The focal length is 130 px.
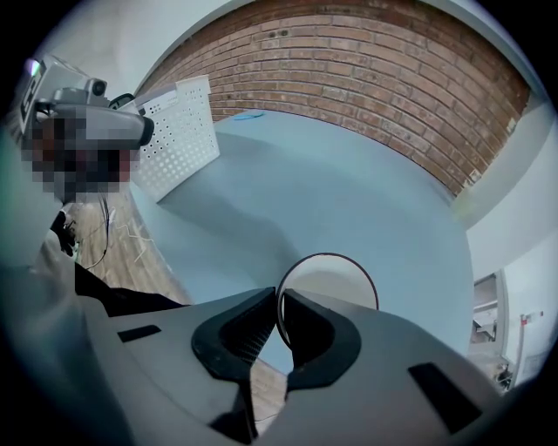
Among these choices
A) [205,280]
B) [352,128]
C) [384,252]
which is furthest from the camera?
[352,128]

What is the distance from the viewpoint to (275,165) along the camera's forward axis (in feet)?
1.010

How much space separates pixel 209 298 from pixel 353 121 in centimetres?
78.9

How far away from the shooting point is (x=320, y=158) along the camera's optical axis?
335mm

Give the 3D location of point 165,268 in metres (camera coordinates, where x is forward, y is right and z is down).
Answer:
(0.174, -0.191, 0.072)

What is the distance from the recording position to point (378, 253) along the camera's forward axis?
19.5 cm

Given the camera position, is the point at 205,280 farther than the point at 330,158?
No

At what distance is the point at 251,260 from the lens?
0.618ft

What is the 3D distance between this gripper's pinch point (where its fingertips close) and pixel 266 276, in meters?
0.074

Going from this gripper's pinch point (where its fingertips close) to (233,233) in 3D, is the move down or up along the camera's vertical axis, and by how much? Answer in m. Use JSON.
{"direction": "up", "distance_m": 0.041}

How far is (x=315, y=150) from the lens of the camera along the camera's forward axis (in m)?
0.359

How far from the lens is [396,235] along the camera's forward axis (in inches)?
8.37

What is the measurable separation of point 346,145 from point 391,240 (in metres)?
0.364

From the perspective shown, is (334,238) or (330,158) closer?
(334,238)

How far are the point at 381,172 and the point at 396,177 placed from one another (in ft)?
0.197

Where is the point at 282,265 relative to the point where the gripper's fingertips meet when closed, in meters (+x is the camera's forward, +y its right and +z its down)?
(0.080, 0.012, 0.005)

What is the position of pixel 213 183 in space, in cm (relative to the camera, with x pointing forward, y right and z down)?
(27.4, -15.1, -9.7)

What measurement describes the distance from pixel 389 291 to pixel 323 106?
0.751m

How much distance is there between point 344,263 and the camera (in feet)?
0.352

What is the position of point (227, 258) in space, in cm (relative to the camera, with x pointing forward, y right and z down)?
(18.9, -7.8, 5.0)

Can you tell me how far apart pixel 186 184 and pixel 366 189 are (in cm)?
43.8

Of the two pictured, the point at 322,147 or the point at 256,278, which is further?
the point at 322,147

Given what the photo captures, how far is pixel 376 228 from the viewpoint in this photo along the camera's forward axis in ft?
0.722

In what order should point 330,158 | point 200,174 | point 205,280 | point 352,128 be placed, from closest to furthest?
point 205,280, point 200,174, point 330,158, point 352,128

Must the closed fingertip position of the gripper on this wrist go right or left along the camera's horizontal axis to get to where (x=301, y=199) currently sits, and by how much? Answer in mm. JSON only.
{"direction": "right", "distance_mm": 50}

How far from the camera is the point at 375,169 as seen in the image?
0.327 metres

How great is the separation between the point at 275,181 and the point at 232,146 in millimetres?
228
